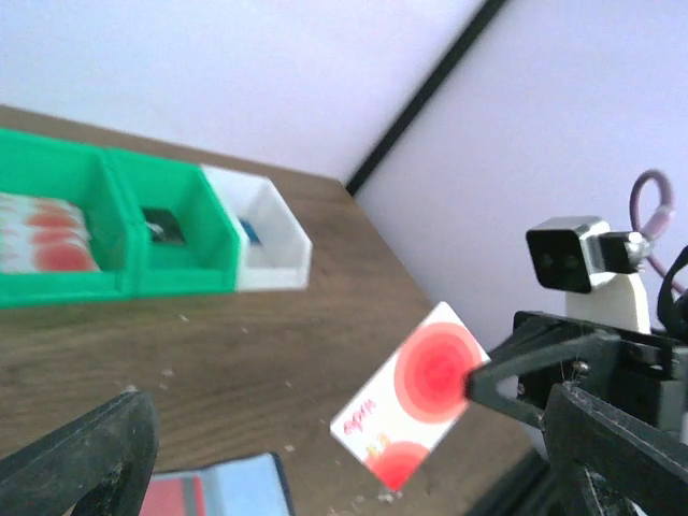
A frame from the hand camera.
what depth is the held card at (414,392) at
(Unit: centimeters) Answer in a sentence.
Seen from the camera, the held card at (414,392) lies at a depth of 21.0 centimeters.
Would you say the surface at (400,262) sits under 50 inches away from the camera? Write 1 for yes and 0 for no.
1
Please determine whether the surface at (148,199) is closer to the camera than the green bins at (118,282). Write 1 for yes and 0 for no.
0
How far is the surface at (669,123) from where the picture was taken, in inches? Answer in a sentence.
The surface at (669,123) lies at roughly 26.0 inches from the camera.
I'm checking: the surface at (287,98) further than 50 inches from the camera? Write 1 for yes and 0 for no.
0
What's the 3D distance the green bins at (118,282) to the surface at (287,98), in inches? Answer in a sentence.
The segment joining the green bins at (118,282) and the surface at (287,98) has a length of 19.8 inches.
